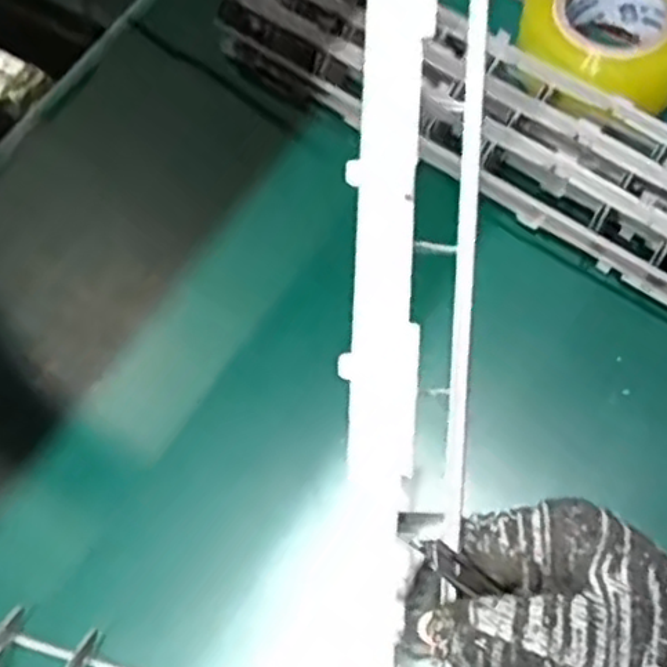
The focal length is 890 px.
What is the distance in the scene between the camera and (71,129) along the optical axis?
68.9 cm

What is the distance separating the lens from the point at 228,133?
27.23 inches

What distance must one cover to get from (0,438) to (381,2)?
1.371 ft

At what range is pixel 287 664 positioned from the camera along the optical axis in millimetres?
508

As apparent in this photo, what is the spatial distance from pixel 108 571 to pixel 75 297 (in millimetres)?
192

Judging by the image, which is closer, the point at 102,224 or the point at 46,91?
the point at 102,224

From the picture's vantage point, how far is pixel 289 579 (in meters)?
0.525

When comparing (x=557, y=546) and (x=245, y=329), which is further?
(x=245, y=329)

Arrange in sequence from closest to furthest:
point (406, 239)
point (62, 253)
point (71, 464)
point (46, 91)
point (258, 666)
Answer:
point (406, 239) → point (258, 666) → point (71, 464) → point (62, 253) → point (46, 91)

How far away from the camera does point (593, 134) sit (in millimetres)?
610

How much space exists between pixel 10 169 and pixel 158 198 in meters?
0.107

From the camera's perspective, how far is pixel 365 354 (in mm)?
281

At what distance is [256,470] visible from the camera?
0.543 m

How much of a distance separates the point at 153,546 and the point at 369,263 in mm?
322

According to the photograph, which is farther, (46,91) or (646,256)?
(46,91)

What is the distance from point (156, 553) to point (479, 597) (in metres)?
0.299

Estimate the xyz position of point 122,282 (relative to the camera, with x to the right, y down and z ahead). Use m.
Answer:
(-0.143, -0.034, 0.621)

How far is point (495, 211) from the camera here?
0.638 meters

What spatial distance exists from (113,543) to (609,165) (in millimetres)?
405

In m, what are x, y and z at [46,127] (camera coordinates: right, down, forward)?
(-0.211, -0.151, 0.686)

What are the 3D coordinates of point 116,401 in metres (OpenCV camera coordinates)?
(-0.139, 0.045, 0.580)

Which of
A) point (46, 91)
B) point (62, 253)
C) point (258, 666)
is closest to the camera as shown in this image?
point (258, 666)

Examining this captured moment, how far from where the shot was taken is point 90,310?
615 millimetres
